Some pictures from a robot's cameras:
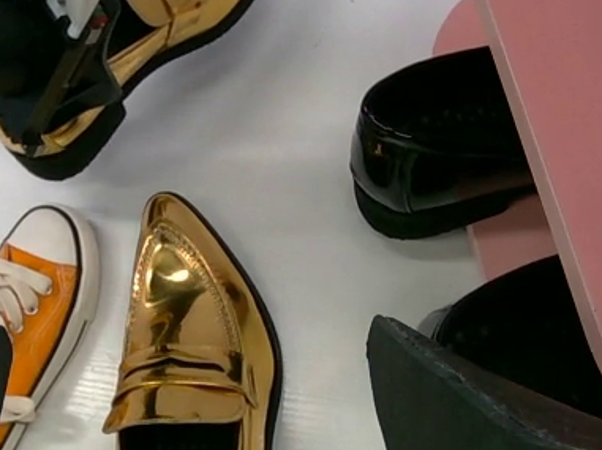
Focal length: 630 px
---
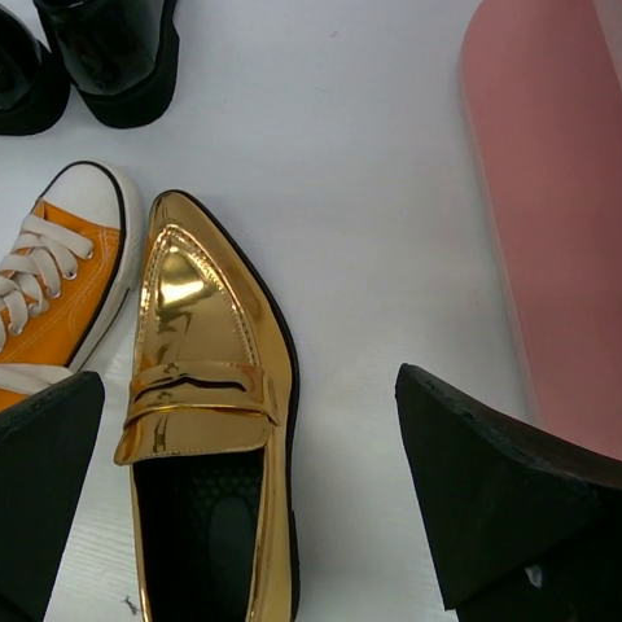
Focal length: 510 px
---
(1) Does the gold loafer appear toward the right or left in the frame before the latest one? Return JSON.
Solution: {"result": "left"}
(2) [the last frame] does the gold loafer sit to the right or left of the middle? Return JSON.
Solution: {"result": "left"}
